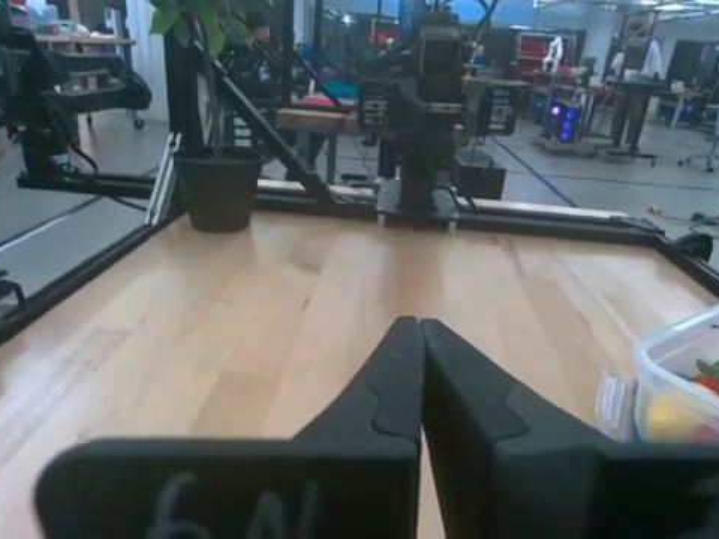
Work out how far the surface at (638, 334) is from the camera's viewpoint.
493 mm.
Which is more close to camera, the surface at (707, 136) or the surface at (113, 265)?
The surface at (113, 265).
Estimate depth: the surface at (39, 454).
302 mm.
